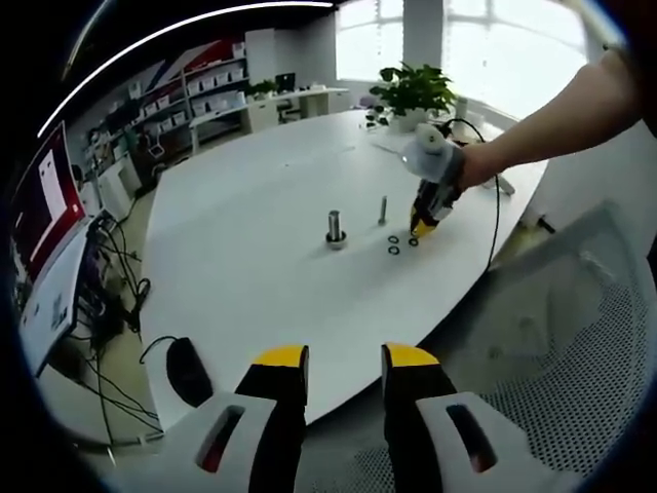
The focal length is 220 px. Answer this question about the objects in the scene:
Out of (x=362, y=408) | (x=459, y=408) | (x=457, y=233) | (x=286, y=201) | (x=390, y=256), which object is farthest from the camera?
(x=286, y=201)

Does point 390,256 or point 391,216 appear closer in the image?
point 390,256

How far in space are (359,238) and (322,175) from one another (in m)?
0.27

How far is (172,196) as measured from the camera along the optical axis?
1.878 feet

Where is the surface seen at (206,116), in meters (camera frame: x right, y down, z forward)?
(-2.022, -1.997, 2.323)

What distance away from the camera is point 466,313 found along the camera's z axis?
28.4cm

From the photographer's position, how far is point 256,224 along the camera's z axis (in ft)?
1.43

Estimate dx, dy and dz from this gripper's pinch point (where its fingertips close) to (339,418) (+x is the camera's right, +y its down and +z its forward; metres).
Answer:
(-0.001, 0.150, 0.079)

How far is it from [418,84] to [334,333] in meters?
1.06

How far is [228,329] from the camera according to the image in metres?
0.28

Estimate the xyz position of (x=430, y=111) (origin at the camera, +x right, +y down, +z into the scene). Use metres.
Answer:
(0.421, -0.661, 0.820)

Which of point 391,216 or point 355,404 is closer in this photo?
point 355,404

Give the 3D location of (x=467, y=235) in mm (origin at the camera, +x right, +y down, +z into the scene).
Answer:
(260, -30, 397)

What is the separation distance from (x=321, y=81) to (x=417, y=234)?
4.67 metres

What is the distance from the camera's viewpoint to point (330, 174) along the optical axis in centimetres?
57.4

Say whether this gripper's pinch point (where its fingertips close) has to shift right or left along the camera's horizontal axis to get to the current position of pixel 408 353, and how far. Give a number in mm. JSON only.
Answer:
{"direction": "right", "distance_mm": 33}

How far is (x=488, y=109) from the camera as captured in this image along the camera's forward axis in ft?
5.32

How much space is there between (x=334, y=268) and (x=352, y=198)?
0.664 feet

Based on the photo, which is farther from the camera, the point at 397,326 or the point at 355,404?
the point at 397,326

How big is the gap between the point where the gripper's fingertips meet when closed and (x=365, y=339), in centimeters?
16.3

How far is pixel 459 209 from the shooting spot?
1.512 ft

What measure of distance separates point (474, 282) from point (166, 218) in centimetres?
78.1

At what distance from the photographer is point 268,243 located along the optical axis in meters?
0.40

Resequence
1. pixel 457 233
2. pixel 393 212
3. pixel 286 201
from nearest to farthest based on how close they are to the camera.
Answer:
pixel 457 233
pixel 393 212
pixel 286 201

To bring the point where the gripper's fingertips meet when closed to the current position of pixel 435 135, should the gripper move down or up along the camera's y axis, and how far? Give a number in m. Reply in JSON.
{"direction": "up", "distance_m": 0.196}

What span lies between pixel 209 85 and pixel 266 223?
523.0 cm

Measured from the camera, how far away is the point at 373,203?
1.549ft
